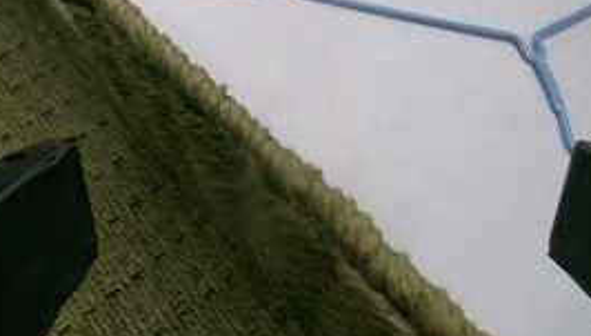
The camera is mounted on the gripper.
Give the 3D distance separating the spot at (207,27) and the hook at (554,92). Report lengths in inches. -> 8 in.
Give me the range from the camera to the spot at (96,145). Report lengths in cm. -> 23 cm.
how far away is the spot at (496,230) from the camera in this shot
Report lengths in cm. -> 21 cm.
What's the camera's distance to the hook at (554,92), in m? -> 0.26 m.
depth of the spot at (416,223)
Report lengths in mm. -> 215 mm.
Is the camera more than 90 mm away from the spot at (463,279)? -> Yes.
